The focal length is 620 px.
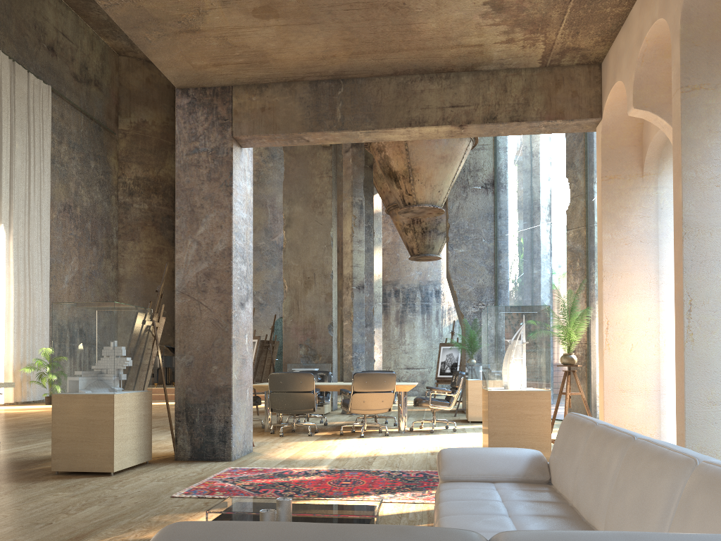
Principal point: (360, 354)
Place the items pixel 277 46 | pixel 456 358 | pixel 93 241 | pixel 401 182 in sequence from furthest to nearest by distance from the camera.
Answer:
pixel 93 241
pixel 456 358
pixel 401 182
pixel 277 46

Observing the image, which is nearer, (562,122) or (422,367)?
(562,122)

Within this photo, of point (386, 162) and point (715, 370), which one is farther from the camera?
point (386, 162)

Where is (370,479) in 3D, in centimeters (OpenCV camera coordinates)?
(9, 106, 523)

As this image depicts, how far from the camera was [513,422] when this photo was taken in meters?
5.96

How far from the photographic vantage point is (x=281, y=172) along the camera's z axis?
815 inches

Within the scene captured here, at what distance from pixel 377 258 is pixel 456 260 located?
4.88 m

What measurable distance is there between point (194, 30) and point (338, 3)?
131 cm

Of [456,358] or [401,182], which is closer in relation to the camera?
[401,182]

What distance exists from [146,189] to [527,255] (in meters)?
30.2

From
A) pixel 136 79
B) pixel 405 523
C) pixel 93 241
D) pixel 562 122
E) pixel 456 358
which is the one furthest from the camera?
pixel 136 79

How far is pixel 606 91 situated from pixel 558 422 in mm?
6047

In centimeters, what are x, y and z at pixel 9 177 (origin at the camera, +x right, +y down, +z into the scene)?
(-874, -439, 1541)

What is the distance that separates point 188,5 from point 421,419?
7.75m

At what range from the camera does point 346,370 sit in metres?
12.4

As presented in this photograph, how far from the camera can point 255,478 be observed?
5.27 m

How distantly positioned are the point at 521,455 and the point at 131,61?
22587 mm

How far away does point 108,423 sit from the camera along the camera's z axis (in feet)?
18.0

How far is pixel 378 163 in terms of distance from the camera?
35.6ft

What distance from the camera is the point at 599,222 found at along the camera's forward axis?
6.03m

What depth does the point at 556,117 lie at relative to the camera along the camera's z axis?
5961mm

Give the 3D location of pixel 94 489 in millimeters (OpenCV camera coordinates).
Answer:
(-2098, 1065, 4885)

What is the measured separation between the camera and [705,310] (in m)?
3.99
